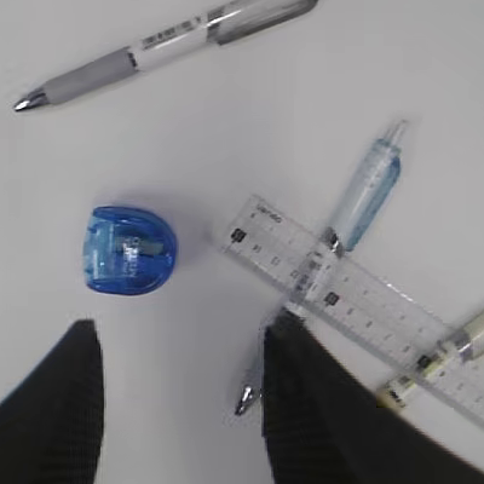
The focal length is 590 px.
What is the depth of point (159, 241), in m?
0.253
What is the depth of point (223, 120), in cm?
25.7
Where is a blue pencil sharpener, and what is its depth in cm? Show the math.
Position in the image: (131, 252)
Opposite edges: (83, 246), (176, 256)
Apparent span = sqrt((176 - 83)**2 + (256 - 246)**2) = 94 px
True span ~ 4.0 cm
Distance from the camera = focal length * true span / apparent span = 590 * 4.0 / 94 = 25.1 cm
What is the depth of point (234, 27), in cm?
24.2
